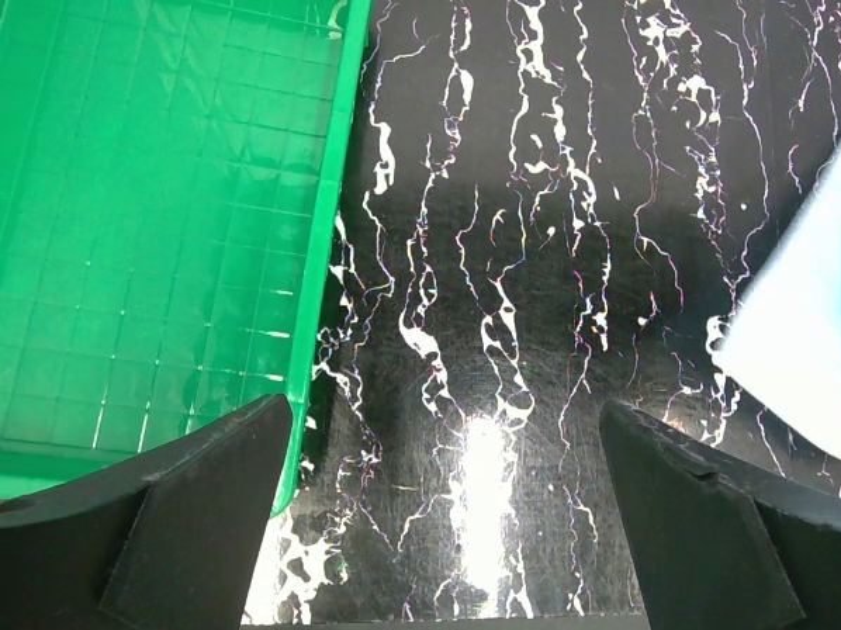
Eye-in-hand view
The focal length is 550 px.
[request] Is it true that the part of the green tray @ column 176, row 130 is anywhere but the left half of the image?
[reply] no
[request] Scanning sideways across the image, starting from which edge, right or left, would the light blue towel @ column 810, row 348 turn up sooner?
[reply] right
